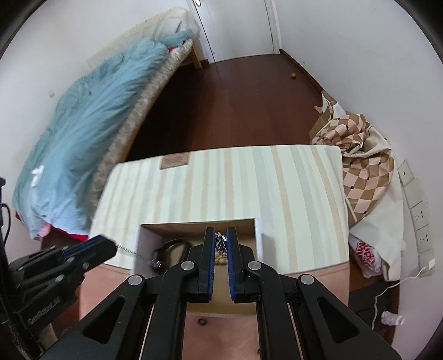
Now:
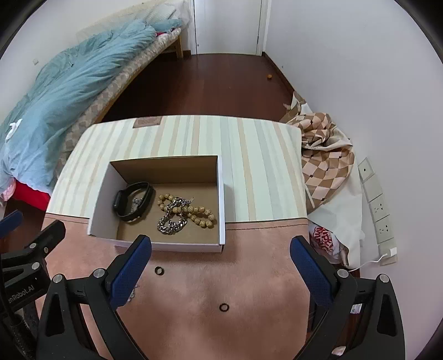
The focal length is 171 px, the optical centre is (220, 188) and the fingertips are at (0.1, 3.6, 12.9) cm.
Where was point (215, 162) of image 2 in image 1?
[252, 222]
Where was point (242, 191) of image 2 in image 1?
[282, 239]
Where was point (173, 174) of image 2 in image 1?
[209, 231]
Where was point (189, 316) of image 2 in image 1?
[229, 357]
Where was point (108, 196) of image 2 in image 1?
[145, 254]
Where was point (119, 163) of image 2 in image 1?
[151, 226]
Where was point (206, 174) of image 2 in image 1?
[244, 228]
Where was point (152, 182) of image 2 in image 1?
[187, 236]
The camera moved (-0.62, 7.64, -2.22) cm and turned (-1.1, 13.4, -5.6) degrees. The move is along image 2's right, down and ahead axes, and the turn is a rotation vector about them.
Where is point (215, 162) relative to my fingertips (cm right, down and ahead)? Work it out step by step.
Match in image 1: (252, 222)
Lens distortion: small
Without the rotation = (252, 222) rotated by (1.1, -13.4, 5.6) degrees = (208, 219)
Parallax in y = 219 - 162 = 57 px
Pixels from centre = 219 - 188 = 31 px
Depth = (focal length * move down - pixels from centre * move ahead) / parallax = (171 * 7.64 - 31 * (-2.22)) / 57 = (1306.44 - (-68.82)) / 57 = 1375.26 / 57 = 24.1 cm
Right of the camera = (x - centre x) * depth / focal length = (215 - 220) * 24.1 / 171 = -0.7 cm
Down from the camera = (y - centre y) * depth / focal length = (162 - 188) * 24.1 / 171 = -3.7 cm
From the fingertips = (right, down, depth) - fingertips = (-0.7, -3.7, 24.1) - (0.1, 3.6, 12.9) = (-0.8, -7.3, 11.2) cm
If I closed now, would that point be between the fingertips? no
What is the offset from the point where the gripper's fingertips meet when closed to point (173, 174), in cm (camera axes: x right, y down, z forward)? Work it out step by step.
Match in image 1: (209, 231)
Lens distortion: small
Without the rotation = (209, 231) rotated by (1.1, -13.4, 5.6) degrees = (163, 226)
Parallax in y = 226 - 174 = 52 px
Pixels from centre = 226 - 188 = 38 px
Depth = (focal length * move down - pixels from centre * move ahead) / parallax = (171 * 7.64 - 38 * (-2.22)) / 52 = (1306.44 - (-84.36)) / 52 = 1390.8 / 52 = 26.7 cm
Right of the camera ≈ -7.6 cm
Down from the camera ≈ -2.2 cm
From the fingertips = (right, down, depth) - fingertips = (-7.6, -2.2, 26.7) - (0.1, 3.6, 12.9) = (-7.7, -5.8, 13.8) cm
If I closed now, would that point be between the fingertips? no
